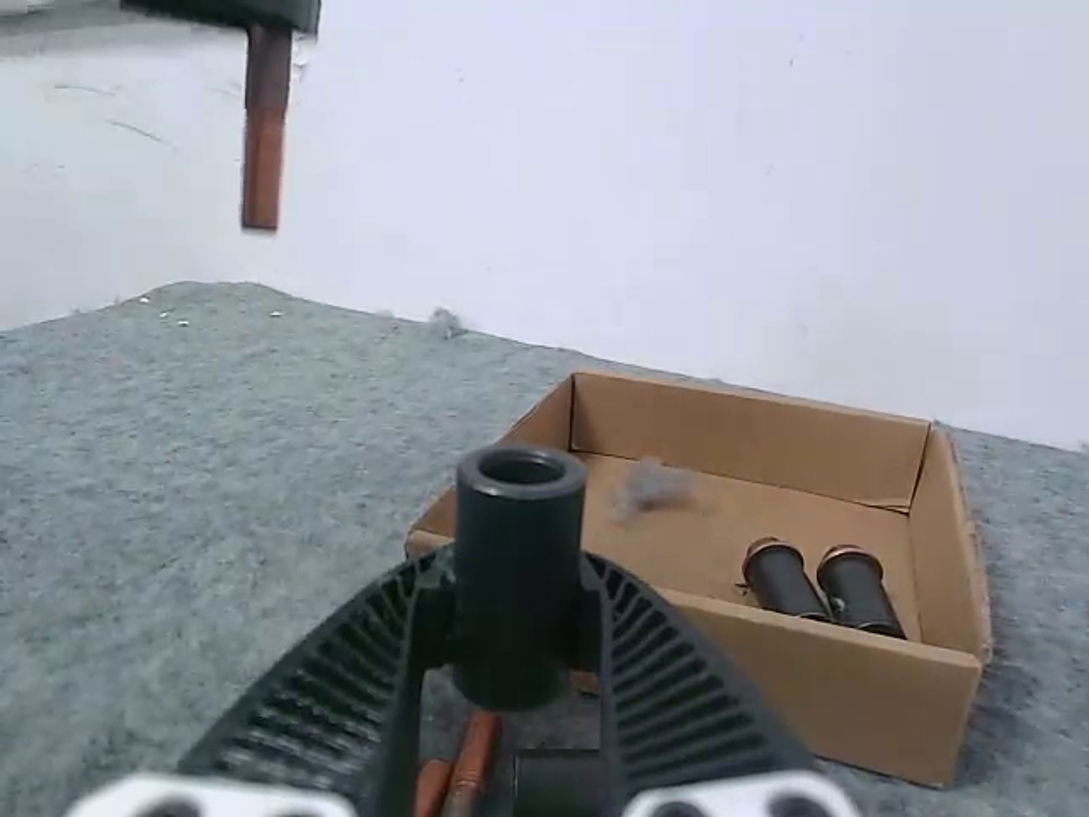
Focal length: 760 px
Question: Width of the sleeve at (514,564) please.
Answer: I'd put it at 0.018 m.

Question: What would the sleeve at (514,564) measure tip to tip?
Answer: I'd put the sleeve at (514,564) at 0.038 m.

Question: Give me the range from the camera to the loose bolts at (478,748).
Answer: I'd say 0.203 m.

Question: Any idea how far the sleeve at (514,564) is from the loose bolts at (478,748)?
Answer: Somewhere around 0.119 m.

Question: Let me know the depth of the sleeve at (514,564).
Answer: I'd say 0.106 m.

